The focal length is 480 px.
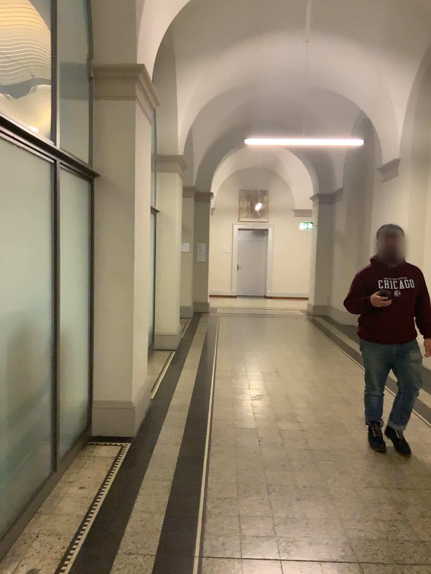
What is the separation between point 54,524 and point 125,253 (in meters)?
2.07

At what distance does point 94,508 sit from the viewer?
284cm

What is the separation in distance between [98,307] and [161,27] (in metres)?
2.60

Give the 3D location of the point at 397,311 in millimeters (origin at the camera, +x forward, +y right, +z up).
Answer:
(3742, 1434, -243)

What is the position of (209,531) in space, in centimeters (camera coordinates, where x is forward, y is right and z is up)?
(265, -3, -140)

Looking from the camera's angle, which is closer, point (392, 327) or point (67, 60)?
point (67, 60)

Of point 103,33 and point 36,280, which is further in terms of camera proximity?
point 103,33

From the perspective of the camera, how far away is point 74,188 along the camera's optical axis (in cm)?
360

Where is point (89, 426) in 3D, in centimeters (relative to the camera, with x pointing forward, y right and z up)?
(406, -106, -124)

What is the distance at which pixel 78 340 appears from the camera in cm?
397

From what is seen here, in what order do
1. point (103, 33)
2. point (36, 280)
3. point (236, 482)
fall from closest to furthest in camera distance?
point (36, 280)
point (236, 482)
point (103, 33)

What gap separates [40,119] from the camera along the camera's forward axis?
2.83m

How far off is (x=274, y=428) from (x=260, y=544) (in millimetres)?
1689

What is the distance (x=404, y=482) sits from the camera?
327 centimetres

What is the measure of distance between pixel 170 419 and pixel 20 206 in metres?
2.55

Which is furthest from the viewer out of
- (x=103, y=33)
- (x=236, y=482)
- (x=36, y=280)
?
(x=103, y=33)

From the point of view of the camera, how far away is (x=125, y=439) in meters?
3.90

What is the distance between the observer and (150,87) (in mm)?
4398

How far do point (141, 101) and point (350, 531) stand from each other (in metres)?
3.57

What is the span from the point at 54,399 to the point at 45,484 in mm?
551

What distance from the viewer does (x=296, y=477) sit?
10.9ft

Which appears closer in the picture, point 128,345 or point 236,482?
point 236,482

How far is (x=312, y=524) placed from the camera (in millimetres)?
2750
